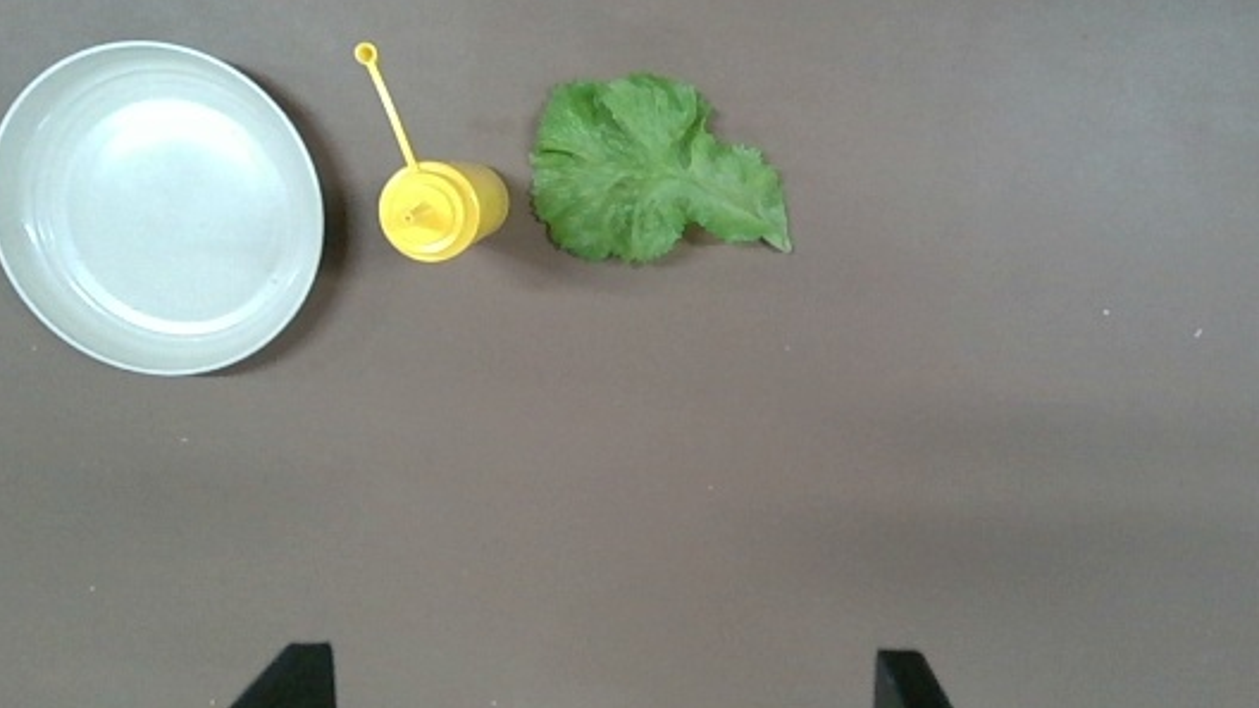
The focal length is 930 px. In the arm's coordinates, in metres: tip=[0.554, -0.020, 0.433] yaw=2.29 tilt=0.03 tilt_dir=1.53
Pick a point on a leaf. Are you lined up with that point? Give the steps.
Leaf: at (633, 165)
Spot straight below the gripper: (635, 336)
Error right in the picture ≈ 0.001 m
Error up in the picture ≈ 0.107 m
Picture right, in the arm's axes = (cos(yaw), sin(yaw)) = (cos(2.29), sin(2.29)) = (-0.659, 0.752)
Picture up, in the arm's axes = (-sin(yaw), cos(yaw)) = (-0.752, -0.659)
Move = error right · picture right + error up · picture up = 0.001 · (-0.659, 0.752) + 0.107 · (-0.752, -0.659) = (-0.081, -0.070) m
Goal = tip + move = (0.554, -0.020) + (-0.081, -0.070) = (0.473, -0.090) m
Distance to move = √((-0.081)² + (-0.070)²) = 0.107 m
Lined up (within 0.02 m)? 0.107 ≥ 0.02, so no
